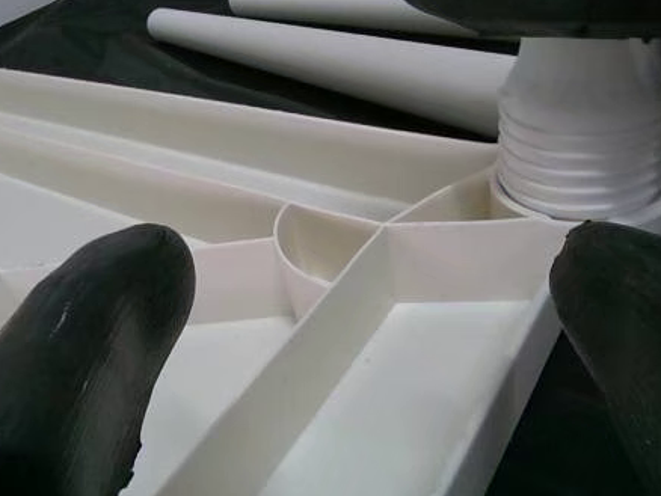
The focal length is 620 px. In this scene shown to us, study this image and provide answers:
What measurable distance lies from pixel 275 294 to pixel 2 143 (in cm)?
19.6

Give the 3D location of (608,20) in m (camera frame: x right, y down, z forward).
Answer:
(0.056, -0.046, 0.123)

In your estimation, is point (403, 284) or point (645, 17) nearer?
point (645, 17)

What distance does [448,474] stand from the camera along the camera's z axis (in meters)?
0.134

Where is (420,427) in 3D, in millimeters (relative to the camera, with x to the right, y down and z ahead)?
(21, 42, 148)

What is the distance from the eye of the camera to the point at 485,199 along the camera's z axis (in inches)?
8.23

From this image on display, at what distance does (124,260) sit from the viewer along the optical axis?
3.22 inches

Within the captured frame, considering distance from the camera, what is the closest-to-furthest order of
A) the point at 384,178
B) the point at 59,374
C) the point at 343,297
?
the point at 59,374, the point at 343,297, the point at 384,178

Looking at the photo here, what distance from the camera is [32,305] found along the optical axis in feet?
0.229

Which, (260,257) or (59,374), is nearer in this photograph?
(59,374)

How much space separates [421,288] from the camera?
180 millimetres

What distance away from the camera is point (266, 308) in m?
0.197

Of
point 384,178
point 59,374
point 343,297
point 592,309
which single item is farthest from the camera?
point 384,178

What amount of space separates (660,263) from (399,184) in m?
0.159

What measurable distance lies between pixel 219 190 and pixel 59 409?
0.175 meters

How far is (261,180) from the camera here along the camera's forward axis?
26.5 cm

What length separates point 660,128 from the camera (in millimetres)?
173

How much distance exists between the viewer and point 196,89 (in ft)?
1.217

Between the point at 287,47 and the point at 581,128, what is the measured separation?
0.203 meters

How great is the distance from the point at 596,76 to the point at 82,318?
0.147m

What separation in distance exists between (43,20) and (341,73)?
36.4 cm

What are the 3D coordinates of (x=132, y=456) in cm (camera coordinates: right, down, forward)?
(-2.5, 2.6, 7.8)
